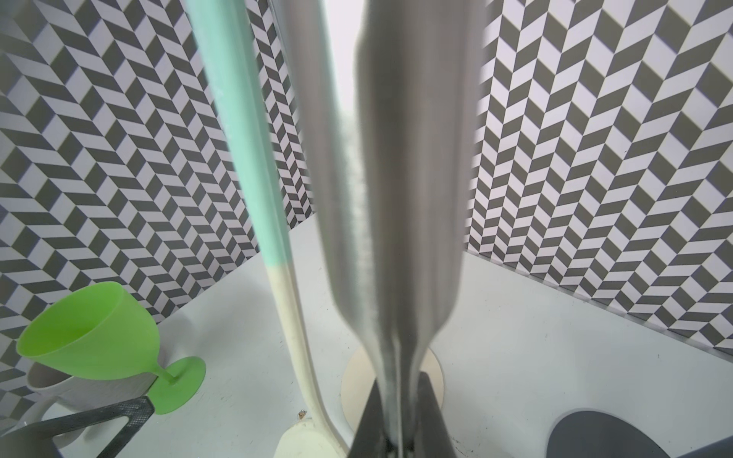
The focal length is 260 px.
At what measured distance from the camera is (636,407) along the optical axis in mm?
320

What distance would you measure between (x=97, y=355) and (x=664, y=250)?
0.660 meters

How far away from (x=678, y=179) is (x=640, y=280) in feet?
0.464

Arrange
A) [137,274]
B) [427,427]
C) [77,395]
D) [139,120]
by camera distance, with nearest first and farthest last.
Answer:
[427,427], [77,395], [139,120], [137,274]

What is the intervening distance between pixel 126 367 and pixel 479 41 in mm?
440

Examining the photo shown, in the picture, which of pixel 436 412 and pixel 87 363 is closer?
pixel 436 412

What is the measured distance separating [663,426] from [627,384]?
0.046m

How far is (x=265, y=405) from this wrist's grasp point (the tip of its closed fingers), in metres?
0.338

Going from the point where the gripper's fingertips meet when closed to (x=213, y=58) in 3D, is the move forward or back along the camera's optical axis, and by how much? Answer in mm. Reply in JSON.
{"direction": "back", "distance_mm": 57}

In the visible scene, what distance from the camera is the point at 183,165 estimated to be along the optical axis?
0.462 metres

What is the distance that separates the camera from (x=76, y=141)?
0.355 metres

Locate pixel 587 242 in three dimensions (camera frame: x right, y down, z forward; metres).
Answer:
(0.300, 0.007, 0.367)

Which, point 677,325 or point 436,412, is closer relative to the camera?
point 436,412

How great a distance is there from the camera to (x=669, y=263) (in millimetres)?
322

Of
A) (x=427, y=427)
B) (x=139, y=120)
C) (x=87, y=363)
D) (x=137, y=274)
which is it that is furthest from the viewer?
(x=137, y=274)

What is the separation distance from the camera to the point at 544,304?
0.426 meters

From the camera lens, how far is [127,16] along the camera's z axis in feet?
1.149

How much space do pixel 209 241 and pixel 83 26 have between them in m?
0.342

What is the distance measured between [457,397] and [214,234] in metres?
0.541

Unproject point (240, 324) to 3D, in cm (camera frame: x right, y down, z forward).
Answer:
(-23.5, 14.1, 43.8)

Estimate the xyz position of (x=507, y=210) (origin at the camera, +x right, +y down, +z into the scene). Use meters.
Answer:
(0.214, -0.039, 0.421)

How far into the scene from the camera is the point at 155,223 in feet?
1.514

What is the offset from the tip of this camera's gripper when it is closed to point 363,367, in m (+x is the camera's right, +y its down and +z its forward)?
(-0.026, 0.125, 0.275)

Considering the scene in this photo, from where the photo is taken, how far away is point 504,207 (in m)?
0.422

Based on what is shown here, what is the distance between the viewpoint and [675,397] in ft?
1.066

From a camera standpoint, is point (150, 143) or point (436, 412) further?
point (150, 143)

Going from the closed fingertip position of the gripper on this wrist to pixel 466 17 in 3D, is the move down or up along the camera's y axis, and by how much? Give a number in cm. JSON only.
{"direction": "up", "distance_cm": 9.2}
